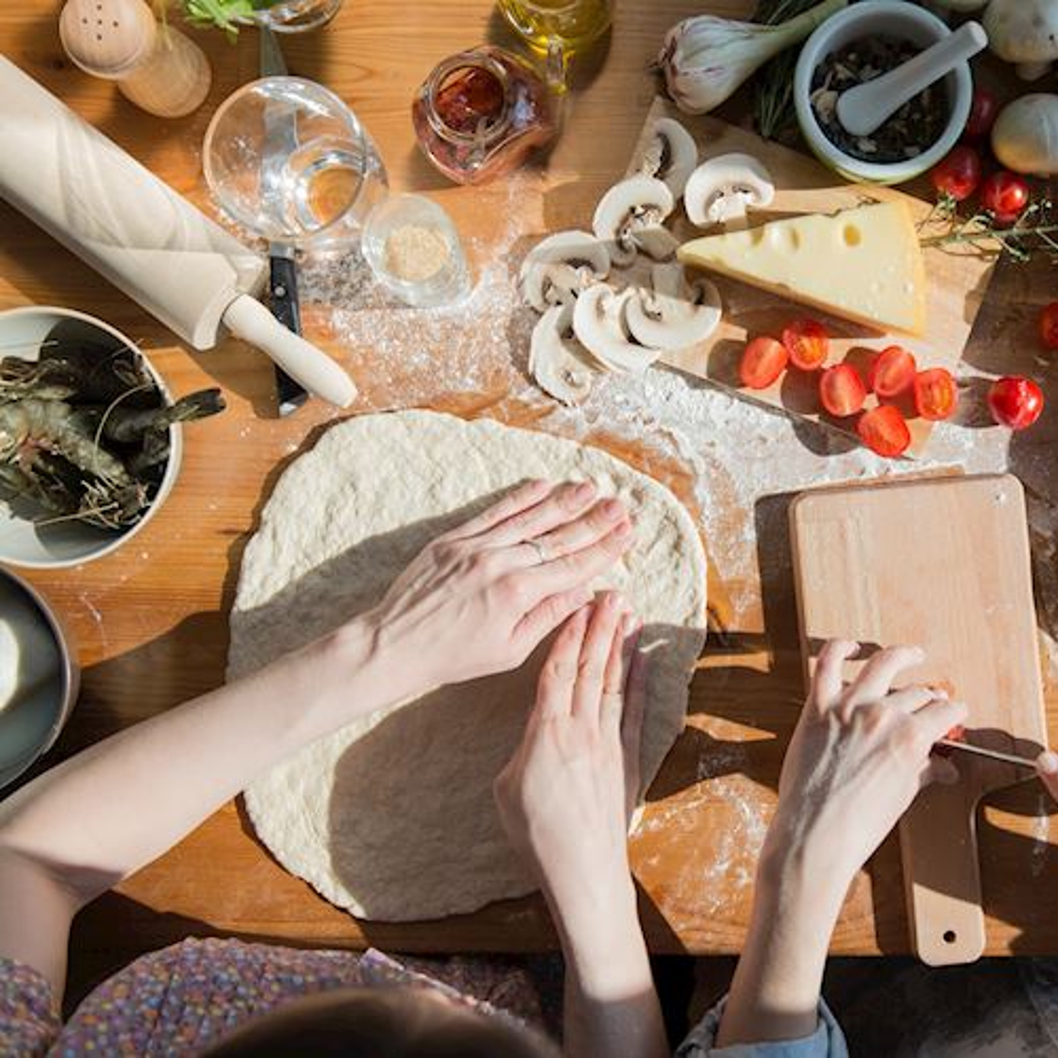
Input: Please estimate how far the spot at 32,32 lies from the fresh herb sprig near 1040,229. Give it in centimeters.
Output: About 76.8 centimeters.
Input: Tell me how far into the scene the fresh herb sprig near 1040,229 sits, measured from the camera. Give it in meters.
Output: Roughly 1.153 meters.
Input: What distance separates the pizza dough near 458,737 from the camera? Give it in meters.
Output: About 1.174 meters from the camera.
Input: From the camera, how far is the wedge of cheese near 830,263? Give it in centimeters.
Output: Depth: 115.9 centimeters.
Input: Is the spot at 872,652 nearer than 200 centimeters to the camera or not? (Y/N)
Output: Y.
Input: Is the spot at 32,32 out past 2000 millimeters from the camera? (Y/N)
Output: N.
